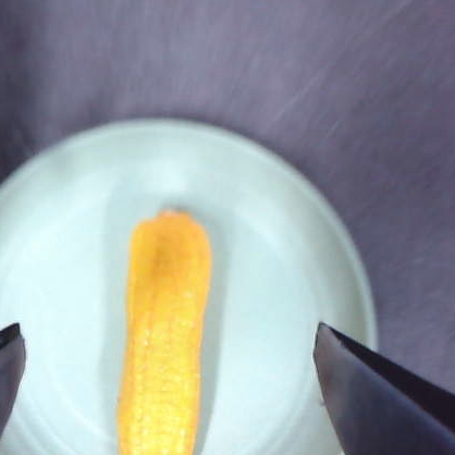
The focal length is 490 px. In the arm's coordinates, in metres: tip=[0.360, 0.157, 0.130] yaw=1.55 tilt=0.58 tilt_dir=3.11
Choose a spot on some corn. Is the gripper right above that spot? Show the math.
Corn: pixel (164, 352)
Where the gripper would land: (167, 340)
Gap right in the image ≈ -0.001 m
Gap up in the image ≈ -0.005 m
Image right, in the arm's axes = (cos(yaw), sin(yaw)) = (cos(1.55), sin(1.55)) = (0.021, 1.000)
Image up, in the arm's axes = (-sin(yaw), cos(yaw)) = (-1.000, 0.021)
Move = gap right * image right + gap up * image up = -0.001 * (0.021, 1.000) + (-0.005) * (-1.000, 0.021) = (0.005, -0.001) m
Goal = tip + move = (0.360, 0.157) + (0.005, -0.001) = (0.365, 0.156) m
Length of the move = sqrt(0.005^2 + (-0.001)^2) = 0.005 m
Lined up (within 0.02 m)? 0.005 < 0.02, so yes
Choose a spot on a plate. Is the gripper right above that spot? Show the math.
Plate: pixel (293, 265)
Where the gripper would land: (167, 340)
Gap right in the image ≈ 0.062 m
Gap up in the image ≈ 0.037 m
Image right, in the arm's axes = (cos(yaw), sin(yaw)) = (cos(1.55), sin(1.55)) = (0.021, 1.000)
Image up, in the arm's axes = (-sin(yaw), cos(yaw)) = (-1.000, 0.021)
Move = gap right * image right + gap up * image up = 0.062 * (0.021, 1.000) + 0.037 * (-1.000, 0.021) = (-0.036, 0.063) m
Goal = tip + move = (0.360, 0.157) + (-0.036, 0.063) = (0.324, 0.220) m
Length of the move = sqrt((-0.036)^2 + 0.063^2) = 0.073 m
Lined up (within 0.02 m)? 0.073 >= 0.02, so no
